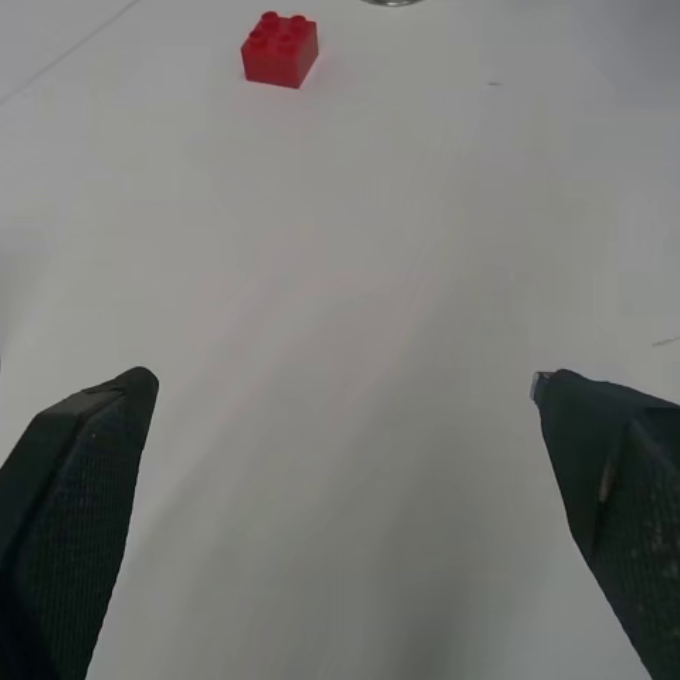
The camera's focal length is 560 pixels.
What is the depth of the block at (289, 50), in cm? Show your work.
Physical size ≈ 3.9 cm
Edge pixels: (242, 43), (317, 55)
Apparent size = √((317 - 242)² + (55 - 43)²) = 76 px
Depth = focal length · physical size / apparent size = 560 · 3.9 / 76 = 28.7 cm
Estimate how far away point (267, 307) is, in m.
0.225
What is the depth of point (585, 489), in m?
0.082
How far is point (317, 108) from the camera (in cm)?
27.9
